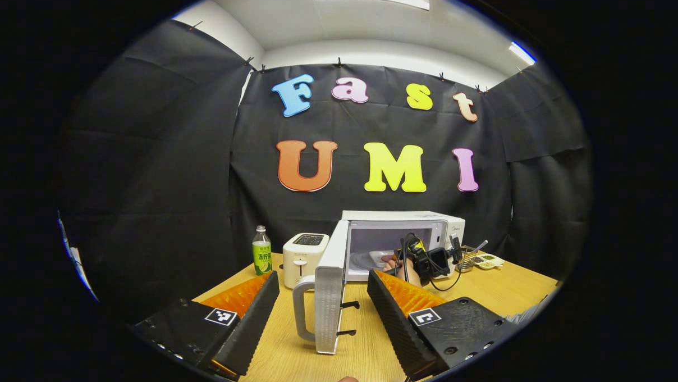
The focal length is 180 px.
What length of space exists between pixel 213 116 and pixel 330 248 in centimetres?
87.1

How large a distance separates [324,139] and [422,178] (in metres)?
0.569

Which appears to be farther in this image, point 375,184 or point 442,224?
point 375,184

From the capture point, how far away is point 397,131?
92.3 cm

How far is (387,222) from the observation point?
0.485m

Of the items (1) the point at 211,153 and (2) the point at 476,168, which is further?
(2) the point at 476,168

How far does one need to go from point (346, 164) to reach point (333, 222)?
0.330 m

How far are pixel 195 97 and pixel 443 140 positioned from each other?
1.328 metres

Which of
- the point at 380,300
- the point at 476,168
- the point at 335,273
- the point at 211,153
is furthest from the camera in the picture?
the point at 476,168

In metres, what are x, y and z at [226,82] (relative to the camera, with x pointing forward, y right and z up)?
(0.657, -0.594, 0.684)

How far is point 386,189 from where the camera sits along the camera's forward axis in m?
0.884

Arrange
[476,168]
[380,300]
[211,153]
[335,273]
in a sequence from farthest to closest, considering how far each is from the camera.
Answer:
[476,168], [211,153], [335,273], [380,300]

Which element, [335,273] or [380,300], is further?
[335,273]

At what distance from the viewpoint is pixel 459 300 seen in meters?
0.065

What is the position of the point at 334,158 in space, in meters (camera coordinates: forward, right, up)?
(0.889, -0.023, 0.188)

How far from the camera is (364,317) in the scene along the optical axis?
0.314 m

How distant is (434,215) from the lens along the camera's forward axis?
0.572 metres

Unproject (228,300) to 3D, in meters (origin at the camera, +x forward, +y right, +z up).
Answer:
(0.078, -0.070, -0.080)

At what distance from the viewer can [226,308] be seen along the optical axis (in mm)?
69

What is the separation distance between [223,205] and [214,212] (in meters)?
0.060

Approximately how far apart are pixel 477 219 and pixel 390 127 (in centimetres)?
80.2

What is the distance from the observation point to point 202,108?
0.567 m

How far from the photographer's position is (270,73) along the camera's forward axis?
89.9cm
